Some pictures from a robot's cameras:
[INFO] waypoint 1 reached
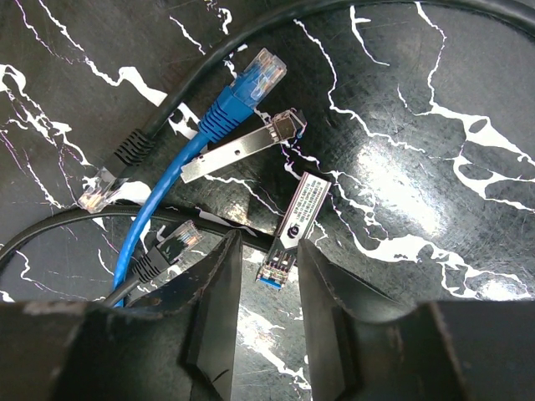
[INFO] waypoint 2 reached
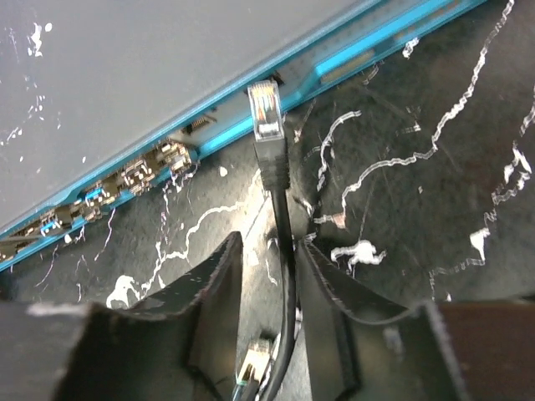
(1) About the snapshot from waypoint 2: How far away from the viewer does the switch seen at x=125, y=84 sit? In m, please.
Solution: Close to 0.144 m.
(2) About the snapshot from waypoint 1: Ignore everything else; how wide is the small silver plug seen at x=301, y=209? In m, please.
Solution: Looks like 0.013 m.
